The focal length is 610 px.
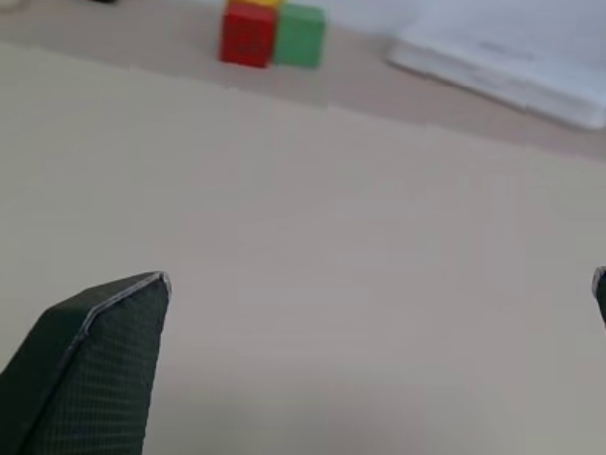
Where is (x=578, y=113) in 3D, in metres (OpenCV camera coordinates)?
(0.219, -0.090, 0.483)

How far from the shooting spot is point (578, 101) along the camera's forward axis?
48.1cm

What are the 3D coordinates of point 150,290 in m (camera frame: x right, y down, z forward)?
(-0.024, 0.010, 0.096)

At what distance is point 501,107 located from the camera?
49.3 cm

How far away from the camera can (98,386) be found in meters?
0.072

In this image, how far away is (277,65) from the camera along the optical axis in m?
0.497

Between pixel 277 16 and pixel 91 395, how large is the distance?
0.457 meters

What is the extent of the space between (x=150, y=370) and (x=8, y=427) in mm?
34

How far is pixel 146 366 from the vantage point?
0.299 feet

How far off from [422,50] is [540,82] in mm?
100

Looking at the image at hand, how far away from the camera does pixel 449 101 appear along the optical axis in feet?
1.594

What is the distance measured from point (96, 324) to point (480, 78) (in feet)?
1.594

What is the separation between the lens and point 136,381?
0.284 feet

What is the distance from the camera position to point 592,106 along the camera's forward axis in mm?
478

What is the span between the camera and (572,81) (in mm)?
481

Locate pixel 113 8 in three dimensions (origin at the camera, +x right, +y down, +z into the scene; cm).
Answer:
(-16.9, -19.6, 56.4)
